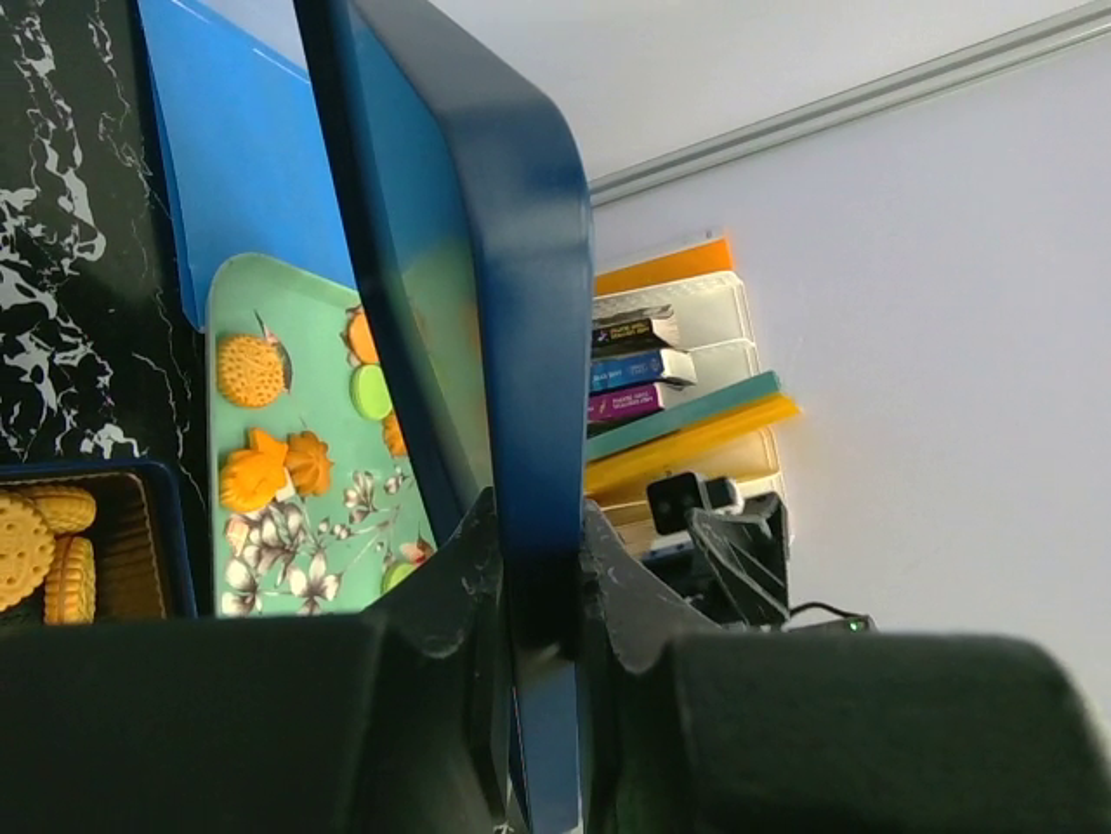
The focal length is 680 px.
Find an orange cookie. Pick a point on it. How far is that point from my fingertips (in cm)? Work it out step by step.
Where the fingertips would meet: at (549, 511), depth ≈ 14.9 cm
Orange cookie: at (25, 530), depth ≈ 25.4 cm
Forward = object depth − fingertip depth = 25.4 − 14.9 = 10.5 cm
Right of the fingertips ≈ -20.1 cm
Down from the fingertips ≈ 2.1 cm
Straight-line distance = √(forward² + right² + down²) = √(10.5² + (-20.1)² + 2.1²) = 22.8 cm
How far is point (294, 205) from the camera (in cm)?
51.7
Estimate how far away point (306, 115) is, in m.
0.552
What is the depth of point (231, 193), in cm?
46.0
